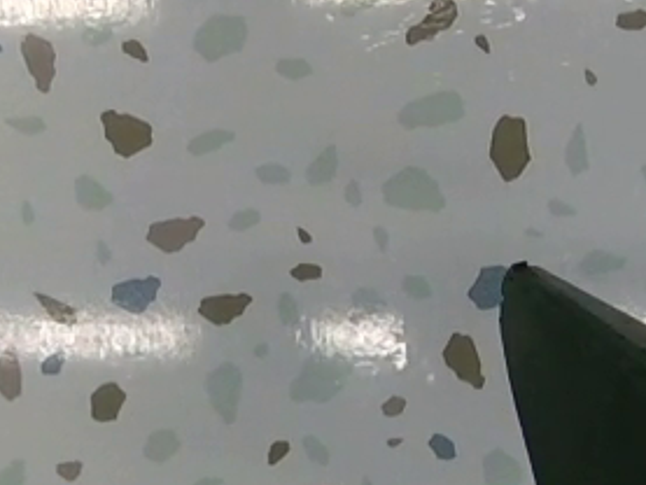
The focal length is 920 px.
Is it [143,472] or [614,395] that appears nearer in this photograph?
[614,395]

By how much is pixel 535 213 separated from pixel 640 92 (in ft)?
0.160

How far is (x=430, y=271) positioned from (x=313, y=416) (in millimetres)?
64

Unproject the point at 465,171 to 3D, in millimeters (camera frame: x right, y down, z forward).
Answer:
(45, -23, 299)

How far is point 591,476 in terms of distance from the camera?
0.387 feet

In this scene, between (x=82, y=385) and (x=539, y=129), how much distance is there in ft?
0.596

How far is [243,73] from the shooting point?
11.94 inches

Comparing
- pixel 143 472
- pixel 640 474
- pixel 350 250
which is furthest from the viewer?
pixel 143 472

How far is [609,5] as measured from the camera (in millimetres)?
285

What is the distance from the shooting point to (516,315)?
0.147 meters

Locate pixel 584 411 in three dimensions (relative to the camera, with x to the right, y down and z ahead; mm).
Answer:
(32, 21, 119)

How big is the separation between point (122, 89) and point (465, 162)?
118 millimetres

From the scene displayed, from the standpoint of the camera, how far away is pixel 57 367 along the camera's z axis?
33.0 cm

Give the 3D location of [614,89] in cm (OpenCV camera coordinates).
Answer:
(9.0, -4.8, 28.9)

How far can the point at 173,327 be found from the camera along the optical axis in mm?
321

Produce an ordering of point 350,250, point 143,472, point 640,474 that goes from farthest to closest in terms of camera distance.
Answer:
point 143,472 → point 350,250 → point 640,474

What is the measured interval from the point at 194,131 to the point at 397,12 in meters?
0.078

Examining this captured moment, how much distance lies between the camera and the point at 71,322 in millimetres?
326

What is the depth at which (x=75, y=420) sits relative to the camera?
0.333m

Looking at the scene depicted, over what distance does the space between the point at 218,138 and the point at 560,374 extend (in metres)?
0.200

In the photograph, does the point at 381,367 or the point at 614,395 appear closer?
the point at 614,395

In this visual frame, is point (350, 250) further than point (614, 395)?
Yes

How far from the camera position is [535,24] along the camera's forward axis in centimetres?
28.9
